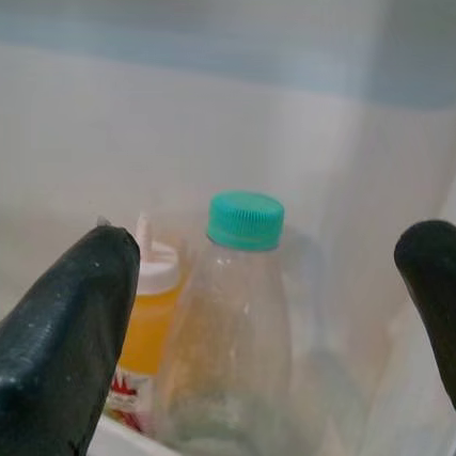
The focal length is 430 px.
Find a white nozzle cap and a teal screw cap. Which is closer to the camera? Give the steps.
White nozzle cap: at (160, 270), depth: about 18.9 cm
Teal screw cap: at (246, 220), depth: about 15.6 cm
Depths: 15.6 < 18.9
Answer: teal screw cap
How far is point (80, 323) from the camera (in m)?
0.064
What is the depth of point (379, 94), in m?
0.176
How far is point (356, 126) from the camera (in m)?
0.185
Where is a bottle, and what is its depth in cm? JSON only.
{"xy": [224, 373], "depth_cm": 18.7}
